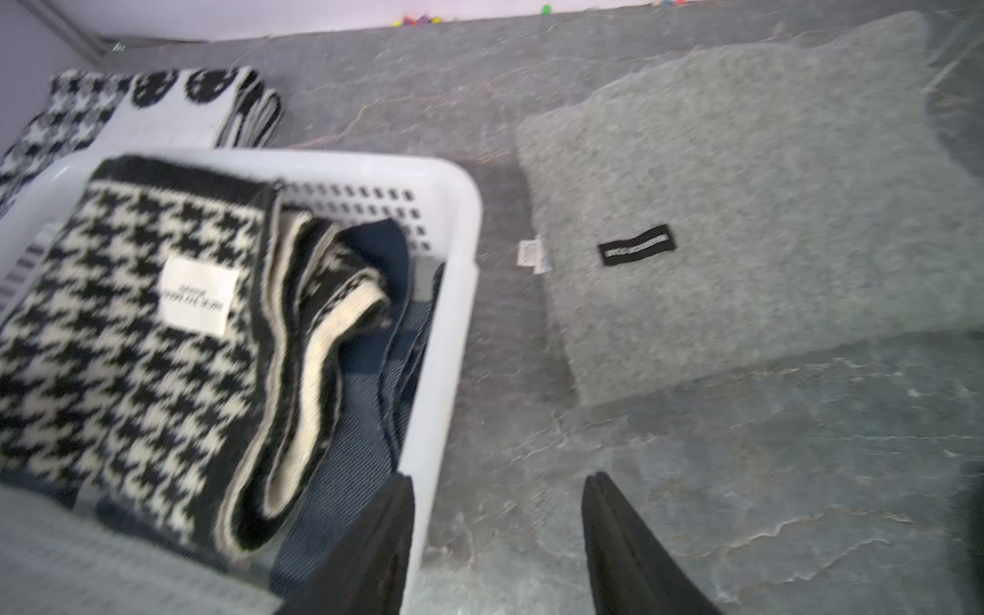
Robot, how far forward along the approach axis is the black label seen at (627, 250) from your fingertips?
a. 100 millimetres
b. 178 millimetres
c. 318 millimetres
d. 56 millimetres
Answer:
b
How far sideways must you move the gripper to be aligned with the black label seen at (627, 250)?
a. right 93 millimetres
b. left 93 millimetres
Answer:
a
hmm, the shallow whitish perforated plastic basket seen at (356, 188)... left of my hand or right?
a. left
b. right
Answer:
a
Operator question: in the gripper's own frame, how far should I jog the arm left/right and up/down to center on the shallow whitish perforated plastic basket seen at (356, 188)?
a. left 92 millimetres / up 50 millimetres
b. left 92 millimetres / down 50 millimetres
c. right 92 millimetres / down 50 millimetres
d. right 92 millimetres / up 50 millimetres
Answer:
a
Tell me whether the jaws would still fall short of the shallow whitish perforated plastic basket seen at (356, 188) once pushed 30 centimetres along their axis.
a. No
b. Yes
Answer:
a
